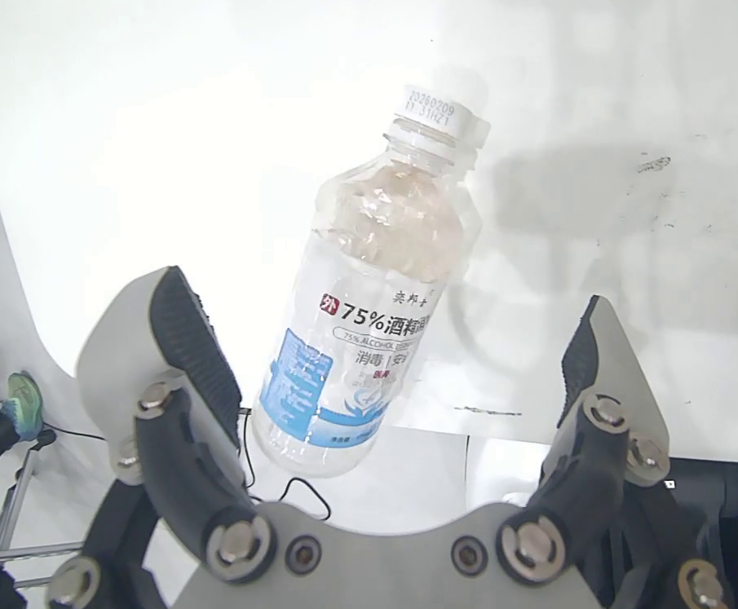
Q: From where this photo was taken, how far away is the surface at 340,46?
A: 18.6 centimetres
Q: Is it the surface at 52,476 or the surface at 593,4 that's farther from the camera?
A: The surface at 52,476
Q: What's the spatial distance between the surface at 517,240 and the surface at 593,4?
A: 11.2 centimetres
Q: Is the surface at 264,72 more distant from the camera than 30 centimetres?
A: Nope
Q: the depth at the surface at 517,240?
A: 19.8 centimetres
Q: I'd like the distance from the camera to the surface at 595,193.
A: 18.1 centimetres
